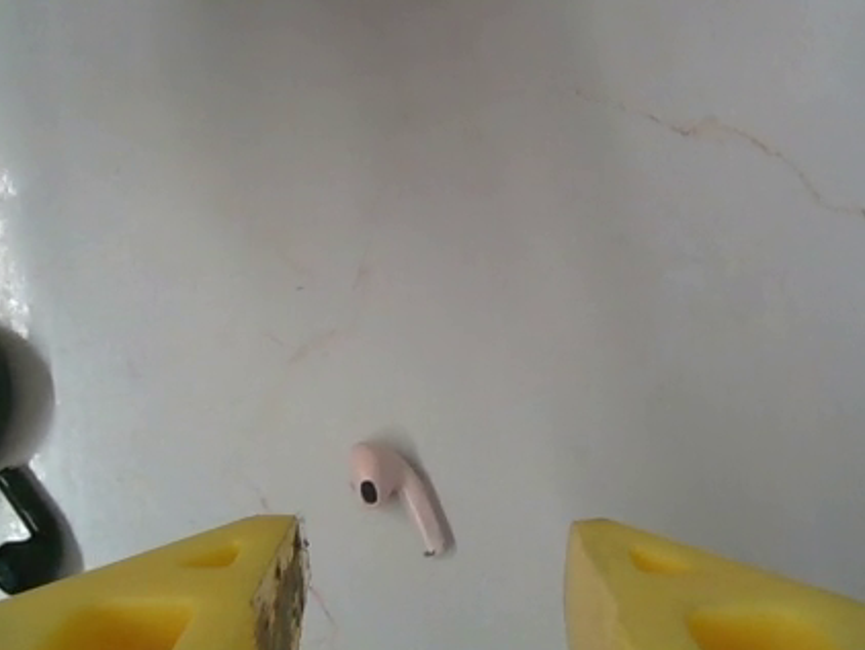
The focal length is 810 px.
If the pink earbud near (388, 470) were moved to the other side of the black earbud near (35, 527), which way would it travel in the picture, right or left? Answer: left
When the gripper slides sideways to push the black earbud near (35, 527), which side of the gripper leads, right or left, from the camera's view? Answer: left
